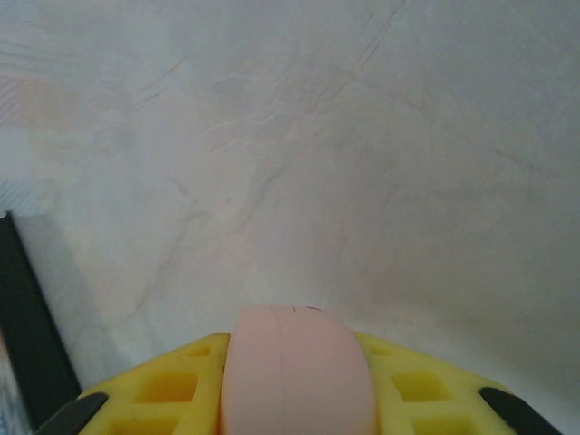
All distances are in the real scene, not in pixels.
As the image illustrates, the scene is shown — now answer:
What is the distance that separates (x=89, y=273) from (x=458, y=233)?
276 mm

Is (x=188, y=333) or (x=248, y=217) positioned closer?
(x=248, y=217)

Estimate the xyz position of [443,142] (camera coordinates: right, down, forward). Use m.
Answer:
(0.042, -0.020, 0.093)

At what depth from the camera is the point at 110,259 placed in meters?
0.249

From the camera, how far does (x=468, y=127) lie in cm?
8.9

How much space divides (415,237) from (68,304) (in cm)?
33.5

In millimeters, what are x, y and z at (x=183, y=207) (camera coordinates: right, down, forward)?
(-51, -6, 179)

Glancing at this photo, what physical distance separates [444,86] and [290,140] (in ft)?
0.176

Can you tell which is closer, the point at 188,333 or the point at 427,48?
the point at 427,48

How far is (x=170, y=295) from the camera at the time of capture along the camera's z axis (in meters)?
0.198

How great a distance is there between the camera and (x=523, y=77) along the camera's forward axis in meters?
0.080

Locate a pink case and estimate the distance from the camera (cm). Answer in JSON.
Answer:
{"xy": [297, 362], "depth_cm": 6.3}

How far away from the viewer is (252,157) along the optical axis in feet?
0.464

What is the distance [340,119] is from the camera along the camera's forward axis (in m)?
0.113

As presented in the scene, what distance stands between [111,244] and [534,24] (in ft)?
0.817

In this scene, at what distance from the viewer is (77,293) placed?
30.6 centimetres

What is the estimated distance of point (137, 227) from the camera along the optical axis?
215 mm

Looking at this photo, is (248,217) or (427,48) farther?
(248,217)
